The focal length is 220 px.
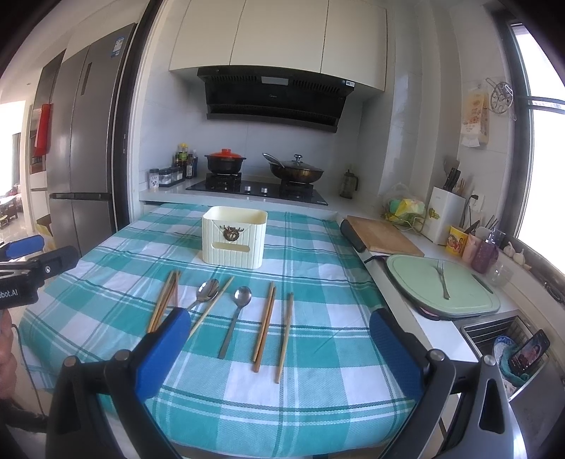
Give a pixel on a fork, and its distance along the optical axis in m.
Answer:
(441, 282), 0.452 m

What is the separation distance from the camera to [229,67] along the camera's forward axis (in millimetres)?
867

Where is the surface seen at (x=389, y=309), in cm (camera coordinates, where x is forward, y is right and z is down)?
(44.8, 26.0, 15.4)

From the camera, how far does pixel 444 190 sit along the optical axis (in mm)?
730

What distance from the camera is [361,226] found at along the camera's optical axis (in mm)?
764

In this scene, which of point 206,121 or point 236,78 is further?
point 206,121

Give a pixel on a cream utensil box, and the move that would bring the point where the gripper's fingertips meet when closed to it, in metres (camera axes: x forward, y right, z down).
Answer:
(234, 237), offset (0.389, -0.109, -0.053)

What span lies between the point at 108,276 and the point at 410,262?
813 mm

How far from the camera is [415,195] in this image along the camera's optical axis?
938mm

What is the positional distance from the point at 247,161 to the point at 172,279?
3.903ft

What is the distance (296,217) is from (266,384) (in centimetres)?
79.1

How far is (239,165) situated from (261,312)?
1019 mm

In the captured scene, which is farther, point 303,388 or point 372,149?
point 372,149

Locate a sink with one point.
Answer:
(505,338)

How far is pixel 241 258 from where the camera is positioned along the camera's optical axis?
545 mm

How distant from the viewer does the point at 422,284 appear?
434 millimetres

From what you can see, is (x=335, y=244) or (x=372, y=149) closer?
(x=335, y=244)

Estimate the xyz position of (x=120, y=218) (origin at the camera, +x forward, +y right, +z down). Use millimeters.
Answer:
(935, -852, -142)

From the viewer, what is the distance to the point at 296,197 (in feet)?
3.754

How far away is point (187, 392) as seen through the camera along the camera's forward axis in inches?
9.04
